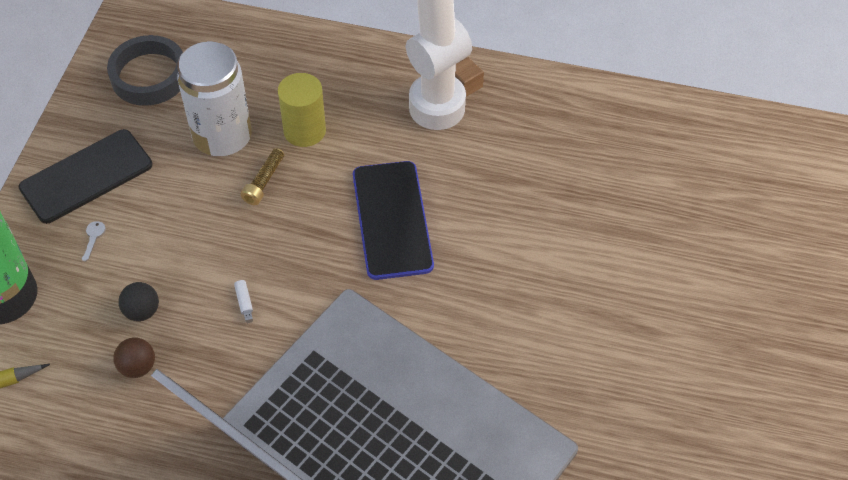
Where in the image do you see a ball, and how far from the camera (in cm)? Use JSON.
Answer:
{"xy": [138, 301], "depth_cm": 127.2}

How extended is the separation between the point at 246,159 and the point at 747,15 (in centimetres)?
153.2

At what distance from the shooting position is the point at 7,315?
4.232 ft

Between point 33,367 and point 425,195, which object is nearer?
point 33,367

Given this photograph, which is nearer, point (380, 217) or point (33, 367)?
point (33, 367)

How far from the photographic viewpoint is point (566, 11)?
8.505 feet

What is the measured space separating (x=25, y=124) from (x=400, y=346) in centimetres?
141.5

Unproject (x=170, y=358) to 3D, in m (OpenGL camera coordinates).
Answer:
(-0.273, -0.127, -1.279)

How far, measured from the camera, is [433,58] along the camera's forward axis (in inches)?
53.09

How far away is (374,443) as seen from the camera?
3.978 feet

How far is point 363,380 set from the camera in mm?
1253

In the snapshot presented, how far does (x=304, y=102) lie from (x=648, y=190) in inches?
16.46

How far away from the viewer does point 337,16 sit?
2578mm

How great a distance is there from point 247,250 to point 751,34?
1574 millimetres

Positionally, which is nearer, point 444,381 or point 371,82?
point 444,381

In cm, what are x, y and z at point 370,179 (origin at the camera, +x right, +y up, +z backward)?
(-6.3, 7.1, -140.3)

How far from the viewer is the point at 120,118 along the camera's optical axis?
146.2 centimetres

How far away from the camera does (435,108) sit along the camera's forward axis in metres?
1.430
